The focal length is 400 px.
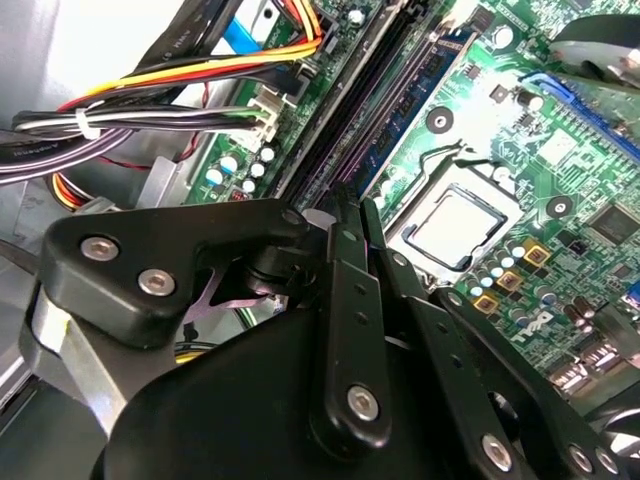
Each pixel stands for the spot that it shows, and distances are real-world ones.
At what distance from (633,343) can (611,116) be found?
0.409 feet

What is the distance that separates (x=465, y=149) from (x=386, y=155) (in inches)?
1.61

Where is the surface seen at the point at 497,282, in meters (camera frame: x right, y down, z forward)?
(0.093, 0.024, 0.206)

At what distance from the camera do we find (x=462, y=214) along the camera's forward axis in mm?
189

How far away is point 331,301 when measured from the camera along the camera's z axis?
0.086m

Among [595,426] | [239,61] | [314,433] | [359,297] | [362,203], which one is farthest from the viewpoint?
[595,426]

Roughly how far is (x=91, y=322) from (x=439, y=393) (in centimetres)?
6.6

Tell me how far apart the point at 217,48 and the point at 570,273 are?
0.201m

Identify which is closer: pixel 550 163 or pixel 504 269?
pixel 550 163

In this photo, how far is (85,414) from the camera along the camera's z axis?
0.219m

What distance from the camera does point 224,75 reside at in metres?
0.123

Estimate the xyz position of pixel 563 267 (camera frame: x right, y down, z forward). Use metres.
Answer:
(0.129, 0.016, 0.206)

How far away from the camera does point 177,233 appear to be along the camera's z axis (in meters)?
0.088

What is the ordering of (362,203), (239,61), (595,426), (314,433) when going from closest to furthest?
1. (314,433)
2. (239,61)
3. (362,203)
4. (595,426)

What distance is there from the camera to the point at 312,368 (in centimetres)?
7.6

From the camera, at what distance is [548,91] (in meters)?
0.158

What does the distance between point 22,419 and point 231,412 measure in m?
0.197

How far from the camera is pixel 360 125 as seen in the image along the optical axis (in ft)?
0.568

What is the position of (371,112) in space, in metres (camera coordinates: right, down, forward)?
(0.023, -0.053, 0.169)

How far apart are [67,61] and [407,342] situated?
197 mm

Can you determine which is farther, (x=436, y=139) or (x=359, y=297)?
(x=436, y=139)

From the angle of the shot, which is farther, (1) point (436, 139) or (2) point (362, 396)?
(1) point (436, 139)

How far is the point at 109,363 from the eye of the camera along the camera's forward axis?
6.7 centimetres
